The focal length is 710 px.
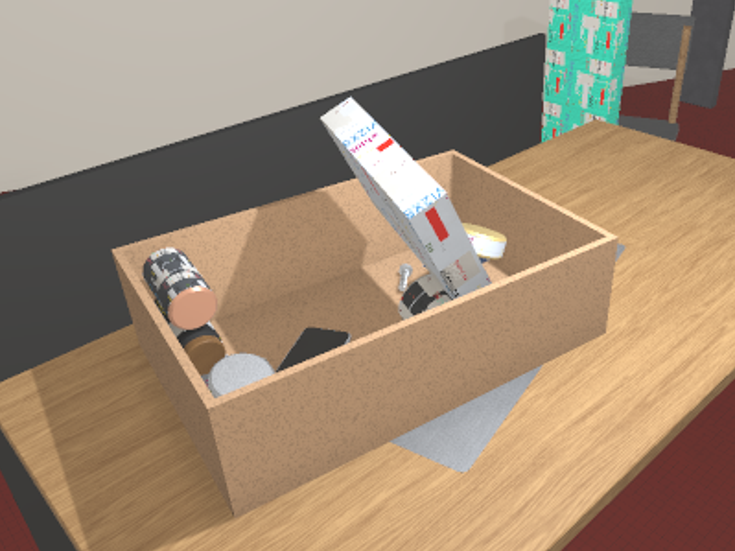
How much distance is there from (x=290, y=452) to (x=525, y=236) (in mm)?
544

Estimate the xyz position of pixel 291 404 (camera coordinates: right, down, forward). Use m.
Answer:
(-0.083, 0.143, 0.808)

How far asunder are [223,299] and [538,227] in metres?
0.52

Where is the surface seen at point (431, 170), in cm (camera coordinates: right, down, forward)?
(11.6, -18.7, 126.6)

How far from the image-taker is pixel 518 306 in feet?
3.08

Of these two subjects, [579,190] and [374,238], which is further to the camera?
[579,190]

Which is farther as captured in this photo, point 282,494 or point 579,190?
point 579,190

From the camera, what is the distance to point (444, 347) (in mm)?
898

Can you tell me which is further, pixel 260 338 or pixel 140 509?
pixel 260 338

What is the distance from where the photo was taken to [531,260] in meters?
1.17

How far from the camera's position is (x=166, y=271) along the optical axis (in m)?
0.99

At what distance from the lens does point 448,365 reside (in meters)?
0.92

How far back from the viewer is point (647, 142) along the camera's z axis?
1686 mm

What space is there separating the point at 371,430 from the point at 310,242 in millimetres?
408

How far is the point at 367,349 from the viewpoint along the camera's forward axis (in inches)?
32.66

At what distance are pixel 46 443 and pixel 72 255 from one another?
1.349 ft

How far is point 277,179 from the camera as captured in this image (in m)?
1.50
